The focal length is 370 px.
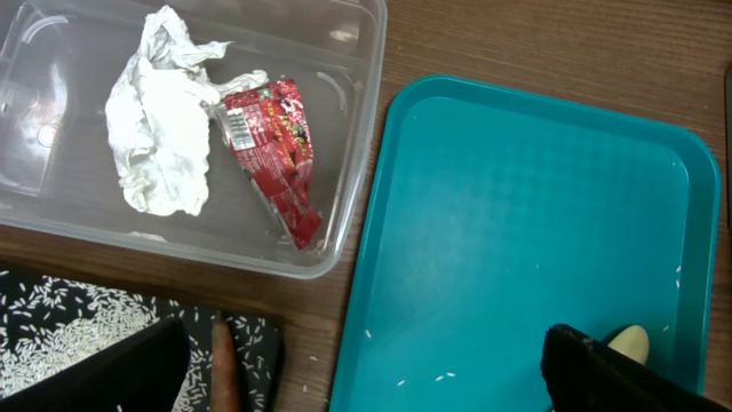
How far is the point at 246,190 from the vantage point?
306 millimetres

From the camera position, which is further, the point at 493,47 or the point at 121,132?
the point at 493,47

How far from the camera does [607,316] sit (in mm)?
321

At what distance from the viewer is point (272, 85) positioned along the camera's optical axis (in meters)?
0.29

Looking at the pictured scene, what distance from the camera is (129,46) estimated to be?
313 millimetres

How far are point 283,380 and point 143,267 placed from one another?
0.15 metres

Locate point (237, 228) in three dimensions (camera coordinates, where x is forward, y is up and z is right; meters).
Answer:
(0.303, -0.018, -0.106)

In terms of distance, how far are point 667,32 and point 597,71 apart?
0.09 metres

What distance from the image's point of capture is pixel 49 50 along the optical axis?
308 millimetres

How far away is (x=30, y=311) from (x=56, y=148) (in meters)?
0.13

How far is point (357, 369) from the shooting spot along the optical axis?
301mm

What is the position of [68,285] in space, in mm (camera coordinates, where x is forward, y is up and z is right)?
(292, -62, -237)

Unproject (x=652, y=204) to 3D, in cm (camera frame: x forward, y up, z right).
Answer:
(33.5, 0.2, 26.0)

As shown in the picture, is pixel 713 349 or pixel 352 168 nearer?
pixel 352 168

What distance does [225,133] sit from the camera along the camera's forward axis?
0.944 ft

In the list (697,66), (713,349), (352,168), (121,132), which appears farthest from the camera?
(697,66)

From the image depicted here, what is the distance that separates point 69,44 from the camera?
310mm

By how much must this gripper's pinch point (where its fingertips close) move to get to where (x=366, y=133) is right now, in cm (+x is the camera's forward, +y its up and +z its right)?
(12.4, 7.7, 0.1)

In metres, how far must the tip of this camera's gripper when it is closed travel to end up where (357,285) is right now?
0.21

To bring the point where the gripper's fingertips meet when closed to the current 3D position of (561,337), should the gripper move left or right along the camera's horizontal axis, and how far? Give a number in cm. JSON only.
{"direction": "right", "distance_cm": 4.7}

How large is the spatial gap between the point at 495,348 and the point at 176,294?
267 millimetres

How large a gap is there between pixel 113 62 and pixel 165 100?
0.08 metres

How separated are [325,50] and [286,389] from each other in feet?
0.93

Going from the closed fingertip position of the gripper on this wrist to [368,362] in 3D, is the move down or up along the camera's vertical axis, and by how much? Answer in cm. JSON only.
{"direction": "down", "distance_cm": 9.3}

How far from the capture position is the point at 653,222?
33.3 cm

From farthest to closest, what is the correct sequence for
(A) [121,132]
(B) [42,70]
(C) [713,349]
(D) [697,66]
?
1. (D) [697,66]
2. (C) [713,349]
3. (B) [42,70]
4. (A) [121,132]
